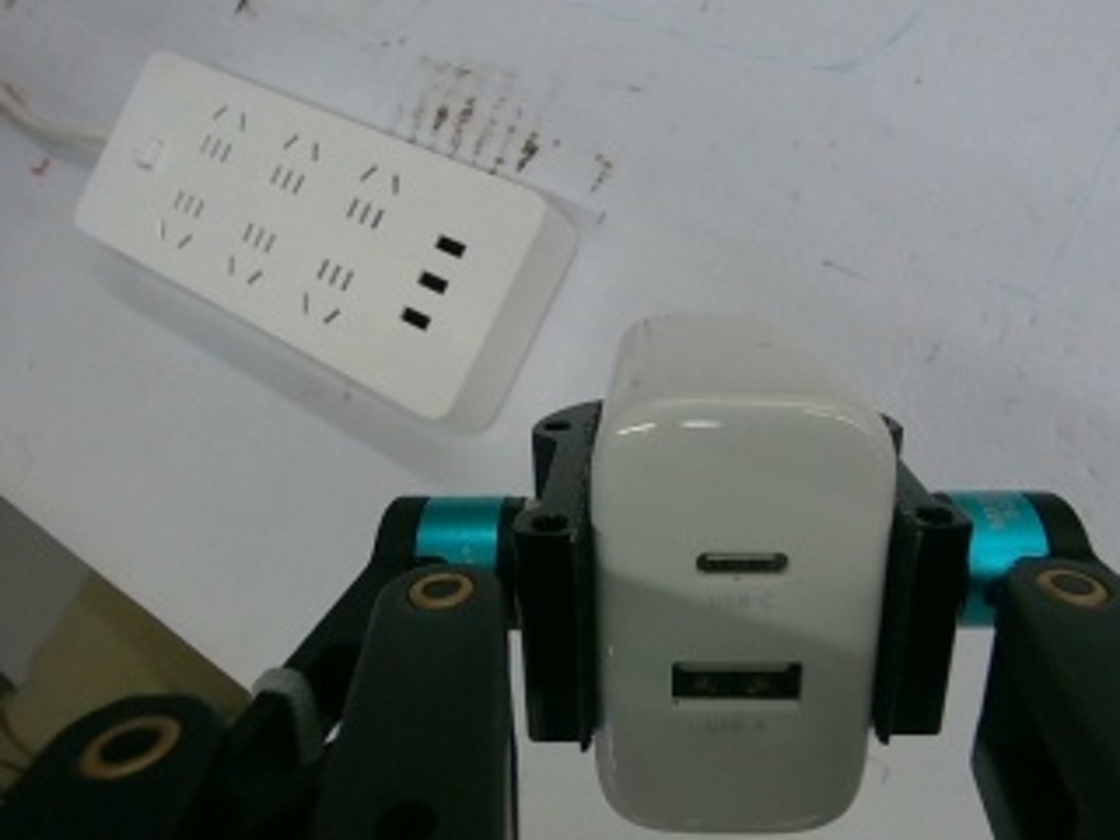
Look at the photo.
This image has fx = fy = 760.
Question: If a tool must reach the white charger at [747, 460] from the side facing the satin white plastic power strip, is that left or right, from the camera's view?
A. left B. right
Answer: A

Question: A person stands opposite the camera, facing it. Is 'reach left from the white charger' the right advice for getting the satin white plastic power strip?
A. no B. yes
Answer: A

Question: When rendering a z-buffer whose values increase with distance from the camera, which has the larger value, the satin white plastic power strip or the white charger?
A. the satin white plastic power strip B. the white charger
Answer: A

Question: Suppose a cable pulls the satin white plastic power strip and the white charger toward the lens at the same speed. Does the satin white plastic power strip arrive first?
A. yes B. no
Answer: B

